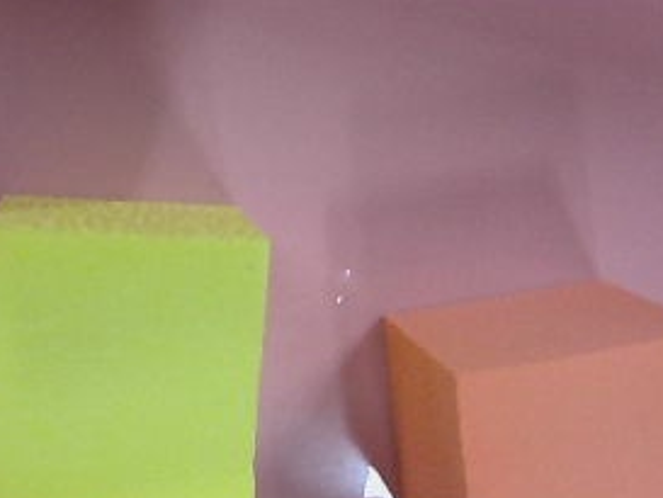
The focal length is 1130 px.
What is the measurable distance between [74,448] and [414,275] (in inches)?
4.43

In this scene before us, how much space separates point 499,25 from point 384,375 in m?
0.099

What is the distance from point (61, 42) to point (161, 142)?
0.117ft

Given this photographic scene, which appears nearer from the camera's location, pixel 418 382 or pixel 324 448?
pixel 418 382

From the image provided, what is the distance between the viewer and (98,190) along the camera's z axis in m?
0.288

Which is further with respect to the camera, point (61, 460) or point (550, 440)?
point (550, 440)

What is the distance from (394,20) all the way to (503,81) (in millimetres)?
34

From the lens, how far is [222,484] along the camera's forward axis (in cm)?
24.3

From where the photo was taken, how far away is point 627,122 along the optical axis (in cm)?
31.6

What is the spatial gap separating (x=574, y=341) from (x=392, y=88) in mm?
81

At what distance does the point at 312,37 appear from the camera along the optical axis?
294 millimetres

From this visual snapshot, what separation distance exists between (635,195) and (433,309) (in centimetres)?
6.5

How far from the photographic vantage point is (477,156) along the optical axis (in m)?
0.308

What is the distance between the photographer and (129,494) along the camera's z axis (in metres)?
0.239

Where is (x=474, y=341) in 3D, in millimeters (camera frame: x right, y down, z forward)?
(35, 22, 281)

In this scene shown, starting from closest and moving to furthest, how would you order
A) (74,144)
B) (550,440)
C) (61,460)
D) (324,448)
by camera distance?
(61,460)
(550,440)
(74,144)
(324,448)

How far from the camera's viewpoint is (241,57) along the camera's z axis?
29.0cm

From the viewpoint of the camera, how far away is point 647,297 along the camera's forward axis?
32.6 centimetres

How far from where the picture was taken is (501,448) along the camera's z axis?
260mm

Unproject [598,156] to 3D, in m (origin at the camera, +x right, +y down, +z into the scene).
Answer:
(0.072, -0.025, 0.316)

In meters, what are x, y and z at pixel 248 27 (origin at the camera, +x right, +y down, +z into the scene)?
(-0.021, -0.057, 0.290)

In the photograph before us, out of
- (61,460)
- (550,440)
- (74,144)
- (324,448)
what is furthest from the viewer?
(324,448)

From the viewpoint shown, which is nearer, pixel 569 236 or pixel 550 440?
pixel 550 440
